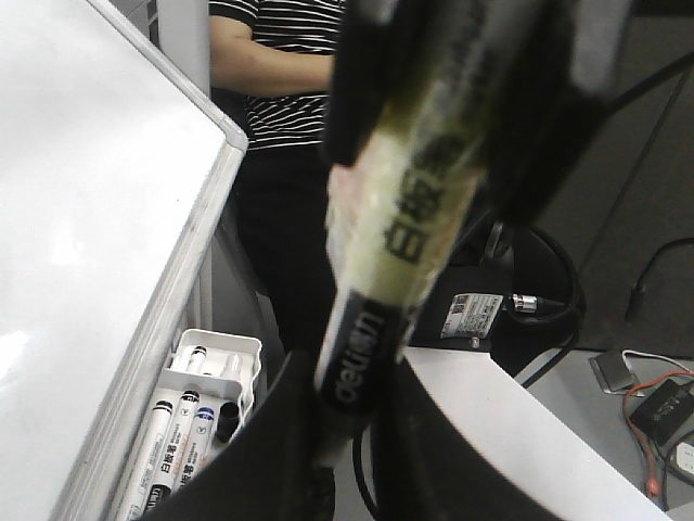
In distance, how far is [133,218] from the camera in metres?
0.315

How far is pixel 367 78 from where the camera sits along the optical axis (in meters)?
0.068

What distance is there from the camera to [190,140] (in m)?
0.401

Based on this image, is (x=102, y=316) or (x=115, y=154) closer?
(x=102, y=316)

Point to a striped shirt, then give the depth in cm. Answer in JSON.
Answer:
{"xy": [296, 27], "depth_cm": 99.3}

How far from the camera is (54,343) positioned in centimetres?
24.0

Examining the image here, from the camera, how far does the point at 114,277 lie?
0.283 m

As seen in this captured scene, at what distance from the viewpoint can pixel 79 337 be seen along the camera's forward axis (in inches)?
9.88

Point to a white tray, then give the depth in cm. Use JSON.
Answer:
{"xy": [252, 353], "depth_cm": 57.9}

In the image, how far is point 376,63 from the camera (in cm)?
6.6

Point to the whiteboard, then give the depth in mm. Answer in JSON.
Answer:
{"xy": [87, 217], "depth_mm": 288}

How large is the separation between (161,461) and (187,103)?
0.270m

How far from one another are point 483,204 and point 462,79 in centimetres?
2.0

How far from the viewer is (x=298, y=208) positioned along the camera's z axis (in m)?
0.878

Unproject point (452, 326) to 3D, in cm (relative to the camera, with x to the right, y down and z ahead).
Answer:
(8.3, 6.9, 42.2)

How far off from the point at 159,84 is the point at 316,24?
2.150 ft

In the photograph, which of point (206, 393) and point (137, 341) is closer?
point (137, 341)

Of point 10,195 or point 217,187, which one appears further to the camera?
point 217,187

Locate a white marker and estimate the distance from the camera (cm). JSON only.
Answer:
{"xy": [407, 233], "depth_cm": 7.9}

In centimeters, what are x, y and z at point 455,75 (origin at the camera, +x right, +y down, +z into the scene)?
(1.3, -2.0, 6.6)

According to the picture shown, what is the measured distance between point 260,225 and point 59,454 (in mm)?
686
